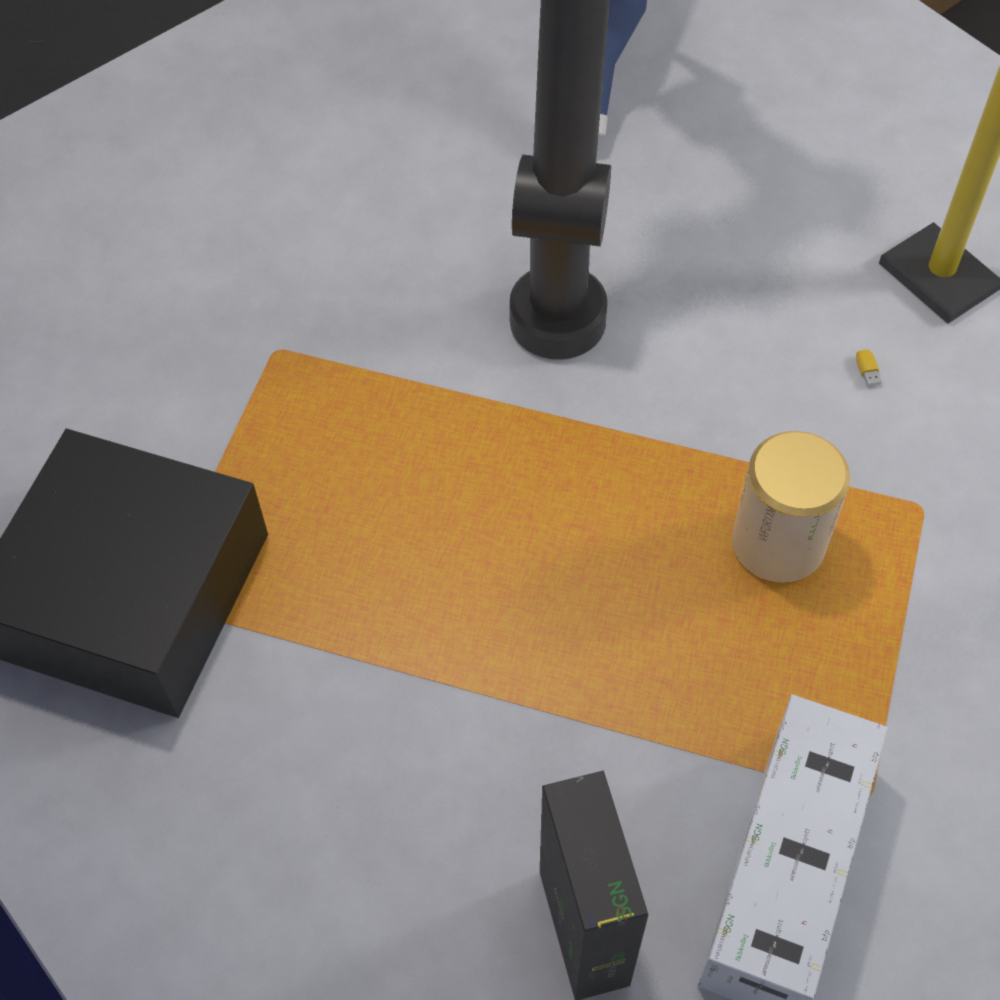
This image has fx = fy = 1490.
Find the distance between the can at <789, 506> and the camera.
A. 34.7 cm
B. 107.1 cm
C. 73.6 cm
D. 50.5 cm
=> B
Tell me the distance from the viewpoint to the plug at <868, 367>.
A. 125.9 cm
B. 66.1 cm
C. 34.8 cm
D. 18.3 cm
=> A
distance the box at <590, 885> and the plug at <868, 367>
A. 57.9 cm
B. 83.4 cm
C. 120.2 cm
=> A
